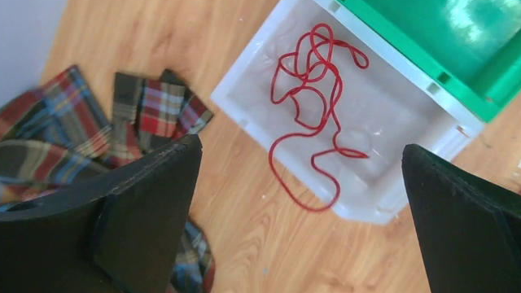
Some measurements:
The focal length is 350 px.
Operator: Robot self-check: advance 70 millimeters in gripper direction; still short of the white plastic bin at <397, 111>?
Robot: yes
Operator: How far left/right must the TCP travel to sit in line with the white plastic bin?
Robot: right 85 millimeters
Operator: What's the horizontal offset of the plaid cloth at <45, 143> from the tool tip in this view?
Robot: left 296 millimeters
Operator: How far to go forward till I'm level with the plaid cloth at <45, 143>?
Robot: 132 millimeters
